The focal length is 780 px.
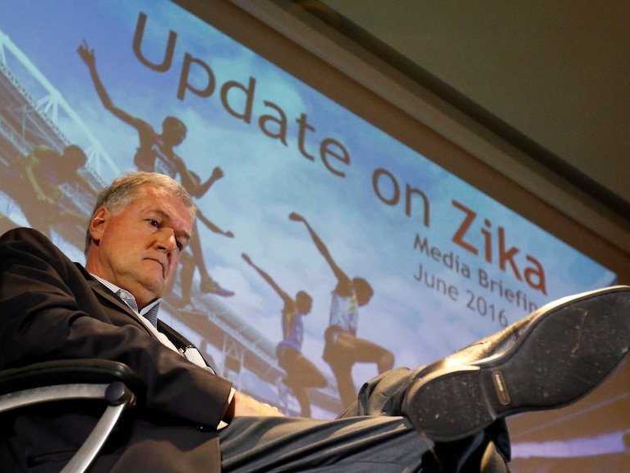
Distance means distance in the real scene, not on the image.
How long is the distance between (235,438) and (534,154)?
4.06 metres

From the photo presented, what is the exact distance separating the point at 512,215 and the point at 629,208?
128 centimetres

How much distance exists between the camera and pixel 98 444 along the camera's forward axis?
1013mm

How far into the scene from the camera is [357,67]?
13.3 feet

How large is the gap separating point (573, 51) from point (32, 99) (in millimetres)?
3042

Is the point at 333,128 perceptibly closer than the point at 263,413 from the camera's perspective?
No

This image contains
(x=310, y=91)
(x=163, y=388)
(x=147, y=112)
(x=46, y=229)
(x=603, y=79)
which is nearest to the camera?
(x=163, y=388)

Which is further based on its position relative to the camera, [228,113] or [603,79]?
[603,79]

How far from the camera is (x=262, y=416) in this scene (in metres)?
1.24

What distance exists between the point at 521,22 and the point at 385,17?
74cm

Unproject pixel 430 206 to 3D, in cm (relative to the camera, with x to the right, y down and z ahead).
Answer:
(60, -15, 404)

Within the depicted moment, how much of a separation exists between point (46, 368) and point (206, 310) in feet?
5.42

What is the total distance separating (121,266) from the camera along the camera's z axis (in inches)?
75.1

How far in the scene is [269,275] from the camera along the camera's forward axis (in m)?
3.00

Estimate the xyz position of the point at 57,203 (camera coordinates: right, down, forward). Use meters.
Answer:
(-0.80, -0.10, 2.40)

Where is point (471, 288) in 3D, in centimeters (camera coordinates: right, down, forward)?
(80, 26, 398)

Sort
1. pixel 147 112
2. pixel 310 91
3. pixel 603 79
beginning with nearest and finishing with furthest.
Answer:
pixel 147 112, pixel 310 91, pixel 603 79

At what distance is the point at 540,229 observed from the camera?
4.73 m

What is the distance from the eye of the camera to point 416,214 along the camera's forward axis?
12.9 feet

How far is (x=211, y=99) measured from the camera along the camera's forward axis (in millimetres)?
3156

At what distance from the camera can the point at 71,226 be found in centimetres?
241

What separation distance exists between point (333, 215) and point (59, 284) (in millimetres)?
2160
